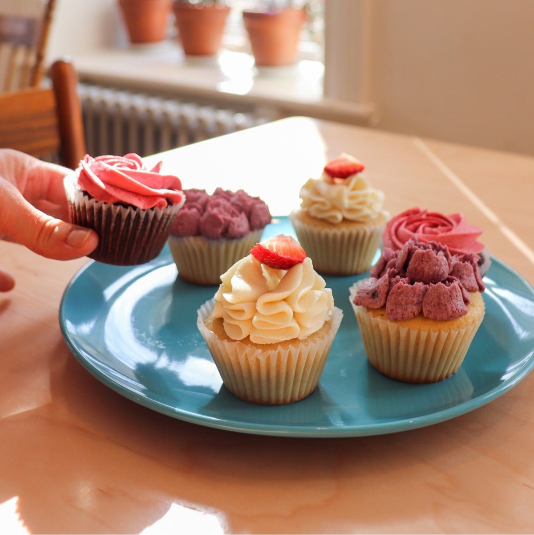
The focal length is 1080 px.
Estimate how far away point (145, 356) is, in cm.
57.4
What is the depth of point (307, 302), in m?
0.550
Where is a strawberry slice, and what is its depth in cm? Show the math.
Pixel: (279, 252)
Opposite edges: (250, 251), (307, 255)
Size in the image = √((307 - 250)² + (255 - 251)²) = 57 px
True size ≈ 2.9 cm
Depth = focal length · true size / size in the image = 1080 · 2.9 / 57 = 54.9 cm
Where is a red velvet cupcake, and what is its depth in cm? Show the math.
Pixel: (123, 206)
Opposite edges: (77, 168), (165, 241)
Size in the image = √((165 - 77)² + (241 - 168)²) = 114 px
True size ≈ 6.5 cm
Depth = focal length · true size / size in the image = 1080 · 6.5 / 114 = 61.6 cm
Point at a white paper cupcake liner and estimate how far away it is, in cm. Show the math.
Pixel: (269, 364)
Opposite edges: (214, 360), (324, 366)
Size in the image = √((324 - 214)² + (366 - 360)²) = 110 px
True size ≈ 5.5 cm
Depth = focal length · true size / size in the image = 1080 · 5.5 / 110 = 54.0 cm
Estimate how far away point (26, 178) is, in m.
0.677
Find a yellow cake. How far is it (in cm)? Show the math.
Pixel: (417, 322)
Opposite edges: (396, 378), (440, 246)
Size in the image = √((440 - 396)² + (378 - 246)²) = 139 px
True size ≈ 7.3 cm
Depth = focal length · true size / size in the image = 1080 · 7.3 / 139 = 56.7 cm
